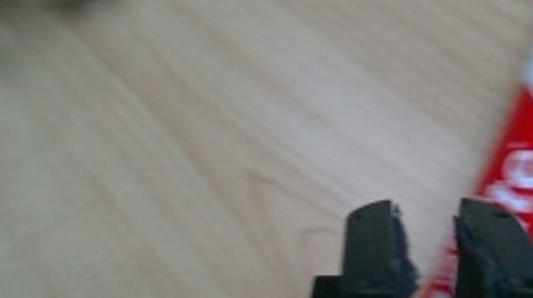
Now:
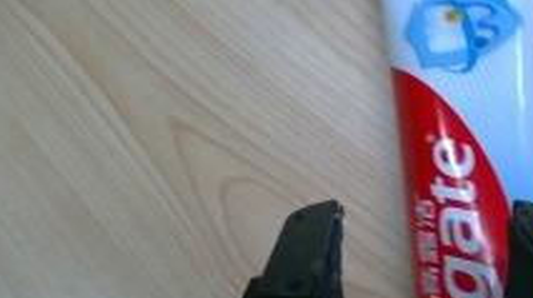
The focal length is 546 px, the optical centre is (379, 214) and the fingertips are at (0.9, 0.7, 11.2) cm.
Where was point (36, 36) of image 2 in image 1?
[121, 98]
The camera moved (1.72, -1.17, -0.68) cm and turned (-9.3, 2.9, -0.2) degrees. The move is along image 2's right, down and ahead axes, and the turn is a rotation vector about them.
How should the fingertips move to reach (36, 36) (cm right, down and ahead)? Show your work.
In image 1: (121, 98)
Lens distortion: small
Without the rotation = (121, 98) rotated by (9.3, -2.9, 0.2) degrees = (73, -4)
Shift in y = -4 - 36 = -40 px
Pixels from centre = -4 - 214 = -218 px
Depth = (focal length * move down - pixels from centre * move ahead) / shift = (546 * (-1.17) - (-218) * (-0.68)) / (-40) = (-638.82 - 148.24) / (-40) = -787.06 / (-40) = 19.7 cm
Right of the camera = (x - centre x) * depth / focal length = (36 - 379) * 19.7 / 546 = -12.4 cm
Down from the camera = (y - centre y) * depth / focal length = (36 - 214) * 19.7 / 546 = -6.4 cm
From the fingertips = (right, down, depth) - fingertips = (-12.4, -6.4, 19.7) - (0.9, 0.7, 11.2) = (-13.3, -7.1, 8.5) cm
Between the fingers? no
